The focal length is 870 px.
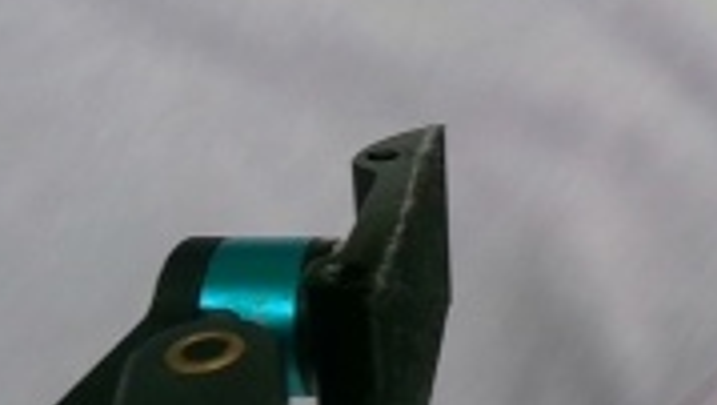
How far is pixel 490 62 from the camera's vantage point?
212mm

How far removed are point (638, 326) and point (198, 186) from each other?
0.345 ft

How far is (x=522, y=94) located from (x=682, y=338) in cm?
7.0

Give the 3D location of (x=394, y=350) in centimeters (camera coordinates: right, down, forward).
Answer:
(0.4, 1.3, 8.0)

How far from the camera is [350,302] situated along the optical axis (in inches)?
2.98

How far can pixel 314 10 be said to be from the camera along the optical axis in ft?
0.755

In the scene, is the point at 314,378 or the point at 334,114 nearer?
the point at 314,378

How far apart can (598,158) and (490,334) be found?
0.158 ft

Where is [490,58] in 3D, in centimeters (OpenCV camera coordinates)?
(3.3, -3.6, 21.3)

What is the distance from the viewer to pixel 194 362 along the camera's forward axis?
0.072m

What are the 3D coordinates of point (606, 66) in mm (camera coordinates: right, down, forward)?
(61, -33, 205)

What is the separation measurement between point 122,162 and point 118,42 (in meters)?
0.037

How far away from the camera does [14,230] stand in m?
0.216

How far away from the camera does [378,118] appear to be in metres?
0.211

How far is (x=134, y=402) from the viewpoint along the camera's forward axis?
2.64 inches

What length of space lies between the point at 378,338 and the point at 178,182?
5.69 inches

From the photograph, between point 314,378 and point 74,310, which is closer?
point 314,378

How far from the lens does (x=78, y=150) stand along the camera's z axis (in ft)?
0.734

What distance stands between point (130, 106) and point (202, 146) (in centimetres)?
2.3

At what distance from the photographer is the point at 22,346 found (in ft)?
0.664
